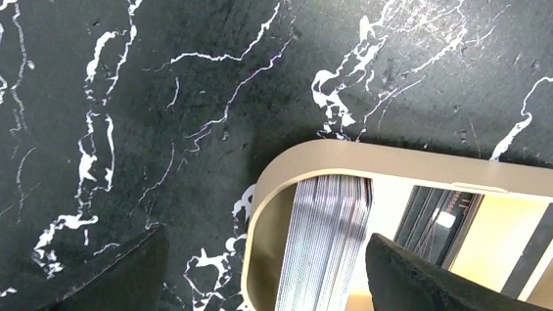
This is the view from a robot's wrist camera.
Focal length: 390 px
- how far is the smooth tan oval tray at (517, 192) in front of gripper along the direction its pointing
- 20 mm
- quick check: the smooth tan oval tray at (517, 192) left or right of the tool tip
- right
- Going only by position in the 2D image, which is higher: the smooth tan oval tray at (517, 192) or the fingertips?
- the smooth tan oval tray at (517, 192)
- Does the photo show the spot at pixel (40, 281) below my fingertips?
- yes
